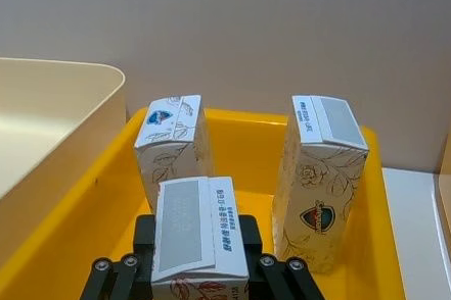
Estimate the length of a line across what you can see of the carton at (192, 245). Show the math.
Real size: about 3.3 cm
Edge pixels: (156, 246), (242, 244)
Apparent size = sqrt((242 - 156)^2 + (246 - 244)^2) = 86 px
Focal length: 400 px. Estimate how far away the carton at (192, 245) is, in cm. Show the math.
Distance = focal length * real size / apparent size = 400 * 3.3 / 86 = 15.3 cm
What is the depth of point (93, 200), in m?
0.255
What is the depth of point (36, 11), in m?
0.406
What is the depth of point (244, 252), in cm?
15.0
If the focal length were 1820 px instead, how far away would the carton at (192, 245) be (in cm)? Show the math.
Distance = focal length * real size / apparent size = 1820 * 3.3 / 86 = 69.8 cm
